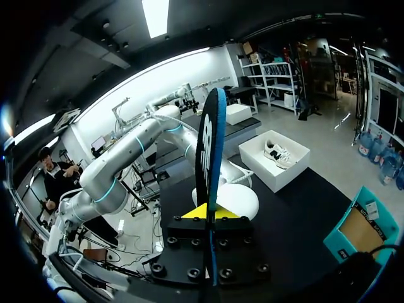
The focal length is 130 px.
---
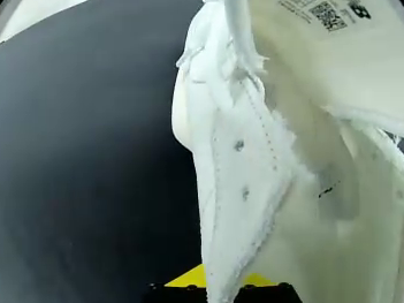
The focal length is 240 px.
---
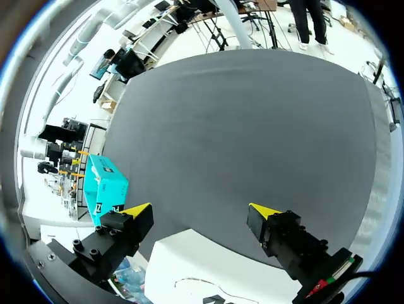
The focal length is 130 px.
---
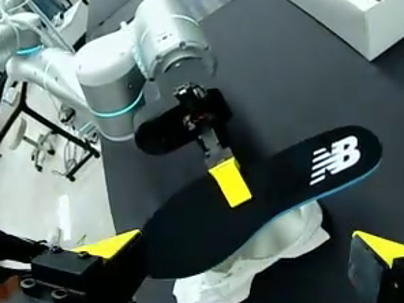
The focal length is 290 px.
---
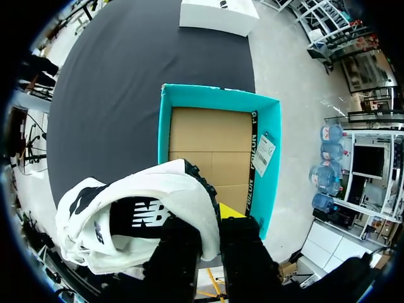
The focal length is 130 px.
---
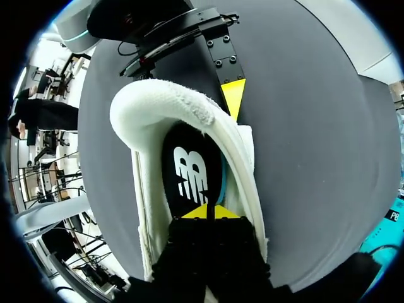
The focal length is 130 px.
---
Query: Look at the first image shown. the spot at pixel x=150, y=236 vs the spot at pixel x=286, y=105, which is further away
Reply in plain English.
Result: Between the spot at pixel x=150, y=236 and the spot at pixel x=286, y=105, the one lying at greater depth is the spot at pixel x=286, y=105.
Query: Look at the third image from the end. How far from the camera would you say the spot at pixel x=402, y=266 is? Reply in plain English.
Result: The spot at pixel x=402, y=266 sits 7 cm from the camera.
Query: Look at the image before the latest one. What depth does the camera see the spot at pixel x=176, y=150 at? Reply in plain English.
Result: Measured from the camera, the spot at pixel x=176, y=150 is 39 cm away.
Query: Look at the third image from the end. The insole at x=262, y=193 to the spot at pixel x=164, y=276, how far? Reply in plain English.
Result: The distance from the insole at x=262, y=193 to the spot at pixel x=164, y=276 is 12 cm.
